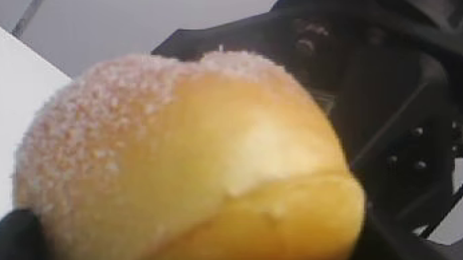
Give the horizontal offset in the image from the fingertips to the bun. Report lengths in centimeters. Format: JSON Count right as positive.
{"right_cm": -0.2}
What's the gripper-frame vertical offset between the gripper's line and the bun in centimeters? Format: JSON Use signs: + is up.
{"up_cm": 2.4}
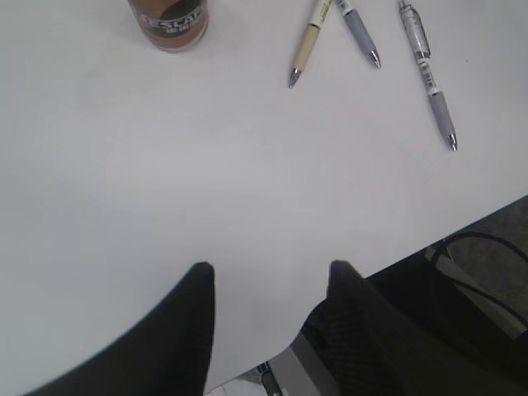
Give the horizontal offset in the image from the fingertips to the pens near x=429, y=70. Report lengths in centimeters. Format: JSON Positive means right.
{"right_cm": 14.5}
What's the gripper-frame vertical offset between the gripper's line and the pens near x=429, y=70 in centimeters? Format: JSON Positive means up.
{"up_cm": 3.6}
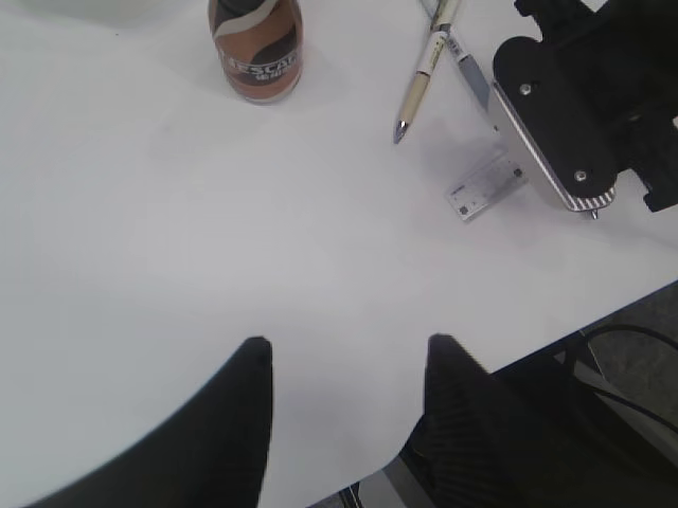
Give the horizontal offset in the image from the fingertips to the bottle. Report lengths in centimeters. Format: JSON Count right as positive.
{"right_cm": -5.4}
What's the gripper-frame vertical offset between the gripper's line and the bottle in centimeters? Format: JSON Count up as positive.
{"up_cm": 6.6}
